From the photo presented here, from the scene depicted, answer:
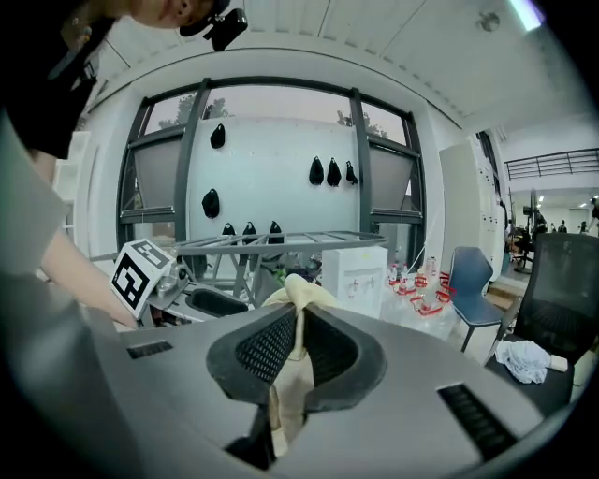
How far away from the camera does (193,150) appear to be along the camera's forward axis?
41.18 inches

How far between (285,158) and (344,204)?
27.57 inches

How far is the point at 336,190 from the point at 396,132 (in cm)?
133.3

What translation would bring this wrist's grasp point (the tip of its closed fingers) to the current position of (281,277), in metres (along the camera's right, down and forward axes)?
(-0.132, 0.268, 0.915)

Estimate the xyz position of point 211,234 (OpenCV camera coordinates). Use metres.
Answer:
(-0.785, 0.001, 1.150)

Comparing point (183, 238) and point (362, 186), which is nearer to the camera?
point (183, 238)

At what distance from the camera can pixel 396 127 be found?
4.680 feet

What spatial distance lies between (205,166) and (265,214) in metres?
0.734

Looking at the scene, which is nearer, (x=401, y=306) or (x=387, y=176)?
(x=401, y=306)

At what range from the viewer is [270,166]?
46.68 inches

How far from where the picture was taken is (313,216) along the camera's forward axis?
50.43 inches

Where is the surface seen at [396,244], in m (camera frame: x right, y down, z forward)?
(1.225, 0.133, 1.602)

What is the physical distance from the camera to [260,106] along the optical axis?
1129 mm

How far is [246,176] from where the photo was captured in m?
1.159

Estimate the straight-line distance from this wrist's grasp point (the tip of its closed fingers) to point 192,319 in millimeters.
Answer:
131

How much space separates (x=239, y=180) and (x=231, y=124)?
23.34 inches

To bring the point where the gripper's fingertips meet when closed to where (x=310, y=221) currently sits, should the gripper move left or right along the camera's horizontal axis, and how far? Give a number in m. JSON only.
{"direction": "right", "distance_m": 0.100}

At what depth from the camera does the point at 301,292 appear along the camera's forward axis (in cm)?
10.5

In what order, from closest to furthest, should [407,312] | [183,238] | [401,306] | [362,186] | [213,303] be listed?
[213,303] < [407,312] < [401,306] < [183,238] < [362,186]

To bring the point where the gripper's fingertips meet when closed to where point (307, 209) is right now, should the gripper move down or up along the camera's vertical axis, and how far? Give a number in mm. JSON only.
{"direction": "up", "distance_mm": 281}

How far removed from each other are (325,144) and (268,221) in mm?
928

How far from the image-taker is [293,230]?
4.143 feet

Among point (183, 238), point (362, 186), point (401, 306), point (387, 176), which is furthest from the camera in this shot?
point (387, 176)

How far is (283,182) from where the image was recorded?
121.5 centimetres

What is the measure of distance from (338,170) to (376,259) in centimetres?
92.2

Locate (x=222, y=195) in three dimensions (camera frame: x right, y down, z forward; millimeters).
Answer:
(-685, -337, 1139)

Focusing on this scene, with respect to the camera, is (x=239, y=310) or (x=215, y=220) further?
(x=215, y=220)
